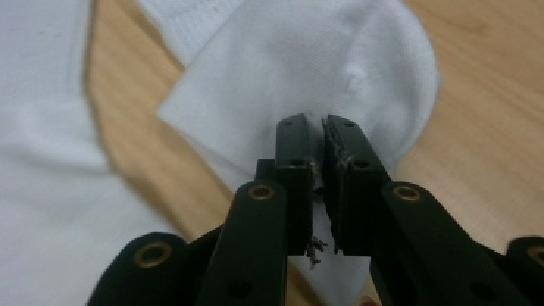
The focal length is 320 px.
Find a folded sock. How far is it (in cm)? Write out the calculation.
Pixel: (303, 34)
Opposite edges: (182, 75), (427, 39)
Size in the image = sqrt((427 - 182)^2 + (75 - 39)^2) = 248 px
True size ≈ 7.9 cm
Depth = focal length * true size / size in the image = 320 * 7.9 / 248 = 10.2 cm
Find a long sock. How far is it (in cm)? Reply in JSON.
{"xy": [24, 100], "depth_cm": 11.2}
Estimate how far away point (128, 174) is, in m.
0.110
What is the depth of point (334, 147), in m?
0.086
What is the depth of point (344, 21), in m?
0.106
